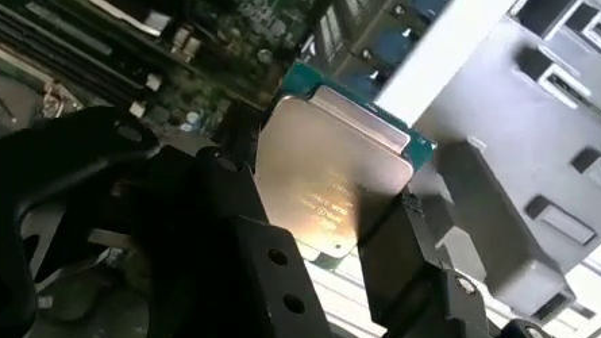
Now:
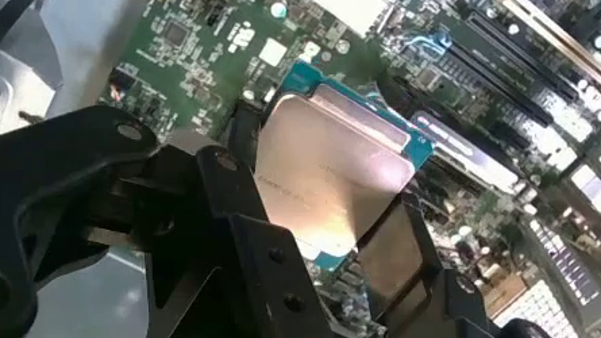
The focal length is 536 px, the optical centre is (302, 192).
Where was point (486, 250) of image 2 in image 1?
hidden
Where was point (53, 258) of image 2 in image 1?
on the gripper
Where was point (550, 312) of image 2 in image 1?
hidden
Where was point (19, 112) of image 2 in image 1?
out of view
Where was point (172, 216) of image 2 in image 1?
on the gripper
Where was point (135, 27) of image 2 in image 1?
out of view
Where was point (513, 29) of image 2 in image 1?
out of view
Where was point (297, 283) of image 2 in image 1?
on the gripper
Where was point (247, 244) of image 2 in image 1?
on the gripper
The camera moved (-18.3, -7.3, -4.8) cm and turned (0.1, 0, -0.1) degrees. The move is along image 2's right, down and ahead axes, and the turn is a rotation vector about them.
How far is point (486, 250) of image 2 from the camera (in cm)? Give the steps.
Same point in image 1: hidden, so can't triangulate
Depth by eye ≈ 39.0 cm
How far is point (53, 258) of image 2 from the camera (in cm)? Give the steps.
Same point in image 1: it moves with the camera, so can't triangulate
Depth by eye ≈ 9.3 cm
